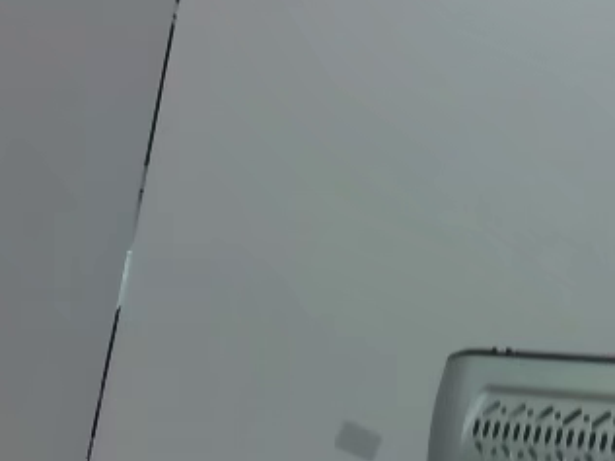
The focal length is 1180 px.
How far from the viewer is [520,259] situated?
821mm

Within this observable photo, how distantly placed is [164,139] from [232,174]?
0.060m

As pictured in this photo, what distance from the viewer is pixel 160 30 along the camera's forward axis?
2.941 feet

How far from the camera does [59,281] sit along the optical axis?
79.4 centimetres

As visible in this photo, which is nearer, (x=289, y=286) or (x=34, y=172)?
(x=34, y=172)

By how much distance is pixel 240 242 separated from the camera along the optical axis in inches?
34.14

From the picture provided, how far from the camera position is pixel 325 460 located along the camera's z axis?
2.709ft

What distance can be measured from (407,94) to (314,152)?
79 millimetres

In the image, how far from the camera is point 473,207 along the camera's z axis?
835 millimetres

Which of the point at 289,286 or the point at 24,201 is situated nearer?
the point at 24,201

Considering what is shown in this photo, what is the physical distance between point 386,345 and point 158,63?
0.896 feet

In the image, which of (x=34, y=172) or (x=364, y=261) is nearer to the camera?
(x=34, y=172)

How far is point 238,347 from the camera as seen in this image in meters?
0.854

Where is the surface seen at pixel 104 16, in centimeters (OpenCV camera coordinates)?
(-13.7, -14.4, 81.5)

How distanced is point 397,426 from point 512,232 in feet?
0.518

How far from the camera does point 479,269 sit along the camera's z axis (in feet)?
2.711

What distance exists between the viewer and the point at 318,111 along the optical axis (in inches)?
34.32

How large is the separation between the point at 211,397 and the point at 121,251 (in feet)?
0.417

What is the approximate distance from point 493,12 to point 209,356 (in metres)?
0.320

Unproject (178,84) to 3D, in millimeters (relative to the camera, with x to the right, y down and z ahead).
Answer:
(-97, -109, 899)

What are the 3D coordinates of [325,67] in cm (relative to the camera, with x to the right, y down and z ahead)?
(1.4, -11.9, 87.7)
